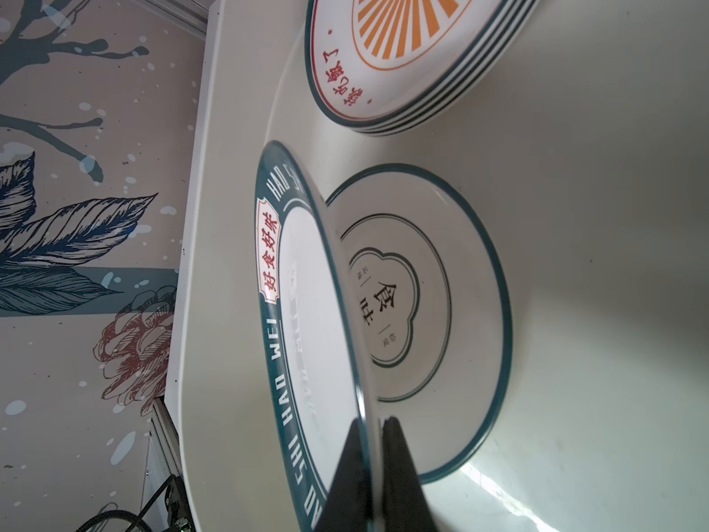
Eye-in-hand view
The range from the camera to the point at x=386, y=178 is 20.5 centimeters.
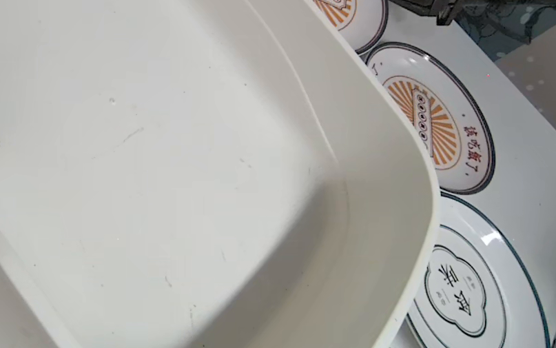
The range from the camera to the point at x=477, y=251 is 57.0 centimeters.
